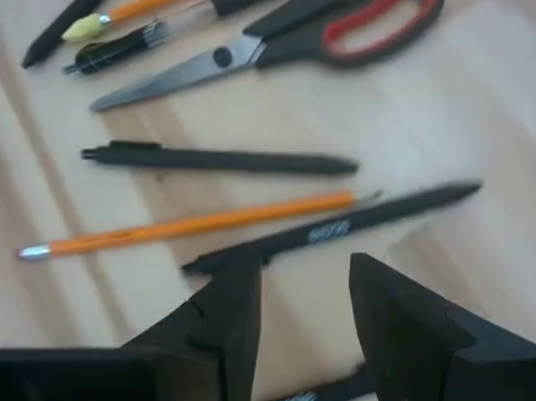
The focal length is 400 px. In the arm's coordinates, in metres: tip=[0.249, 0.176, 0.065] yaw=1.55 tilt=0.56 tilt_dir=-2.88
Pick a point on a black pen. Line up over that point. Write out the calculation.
Black pen: pixel (332, 228)
Going straight down, the gripper lands at: (322, 269)
Error right in the picture ~ 0.006 m
Error up in the picture ~ 0.019 m
Picture right, in the arm's axes = (cos(yaw), sin(yaw)) = (cos(1.55), sin(1.55)) = (0.021, 1.000)
Picture up, in the arm's axes = (-sin(yaw), cos(yaw)) = (-1.000, 0.021)
Move = error right * picture right + error up * picture up = 0.006 * (0.021, 1.000) + 0.019 * (-1.000, 0.021) = (-0.019, 0.006) m
Target = tip + move = (0.249, 0.176) + (-0.019, 0.006) = (0.230, 0.182) m
Distance to move = sqrt((-0.019)**2 + 0.006**2) = 0.01992 m
Already lined up (within 0.02 m)? 0.01992 < 0.02, so yes
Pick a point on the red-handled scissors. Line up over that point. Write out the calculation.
Red-handled scissors: pixel (296, 33)
Going straight down, the gripper lands at: (322, 269)
Error right in the picture ~ -0.011 m
Error up in the picture ~ 0.121 m
Picture right, in the arm's axes = (cos(yaw), sin(yaw)) = (cos(1.55), sin(1.55)) = (0.021, 1.000)
Picture up, in the arm's axes = (-sin(yaw), cos(yaw)) = (-1.000, 0.021)
Move = error right * picture right + error up * picture up = -0.011 * (0.021, 1.000) + 0.121 * (-1.000, 0.021) = (-0.121, -0.008) m
Target = tip + move = (0.249, 0.176) + (-0.121, -0.008) = (0.128, 0.168) m
Distance to move = sqrt((-0.121)**2 + (-0.008)**2) = 0.121 m
Already lined up (within 0.02 m)? 0.121 >= 0.02, so no
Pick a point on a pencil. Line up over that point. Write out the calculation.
Pencil: pixel (202, 224)
Going straight down, the gripper lands at: (322, 269)
Error right in the picture ~ -0.058 m
Error up in the picture ~ 0.021 m
Picture right, in the arm's axes = (cos(yaw), sin(yaw)) = (cos(1.55), sin(1.55)) = (0.021, 1.000)
Picture up, in the arm's axes = (-sin(yaw), cos(yaw)) = (-1.000, 0.021)
Move = error right * picture right + error up * picture up = -0.058 * (0.021, 1.000) + 0.021 * (-1.000, 0.021) = (-0.022, -0.058) m
Target = tip + move = (0.249, 0.176) + (-0.022, -0.058) = (0.227, 0.118) m
Distance to move = sqrt((-0.022)**2 + (-0.058)**2) = 0.062 m
Already lined up (within 0.02 m)? 0.062 >= 0.02, so no
